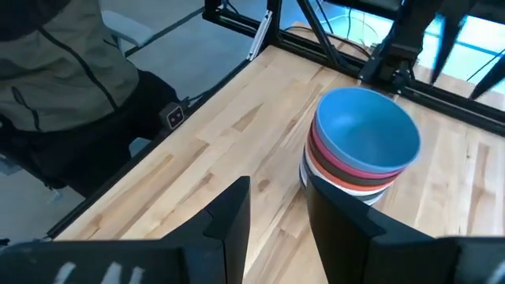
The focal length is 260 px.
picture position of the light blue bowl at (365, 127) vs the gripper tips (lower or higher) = Higher
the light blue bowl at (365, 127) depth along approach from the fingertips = 306 mm
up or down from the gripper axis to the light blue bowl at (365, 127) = Down
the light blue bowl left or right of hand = Right
